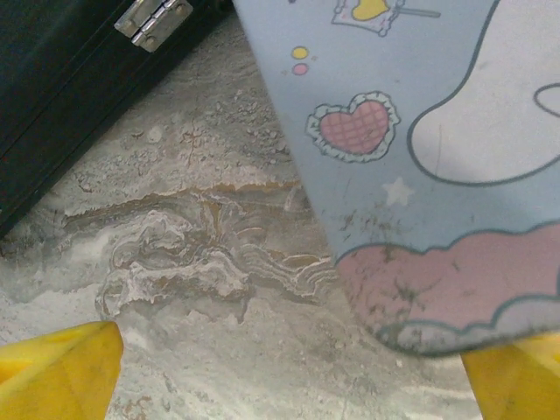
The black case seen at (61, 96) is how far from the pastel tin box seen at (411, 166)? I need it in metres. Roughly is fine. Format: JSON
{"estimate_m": 0.17}
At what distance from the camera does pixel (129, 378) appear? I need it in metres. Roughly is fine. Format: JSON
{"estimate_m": 0.19}
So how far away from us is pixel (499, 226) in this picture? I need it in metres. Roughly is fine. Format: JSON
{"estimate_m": 0.06}
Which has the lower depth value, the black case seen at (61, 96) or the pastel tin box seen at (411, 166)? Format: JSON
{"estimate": "pastel tin box"}
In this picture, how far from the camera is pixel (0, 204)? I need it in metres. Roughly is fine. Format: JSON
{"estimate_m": 0.21}
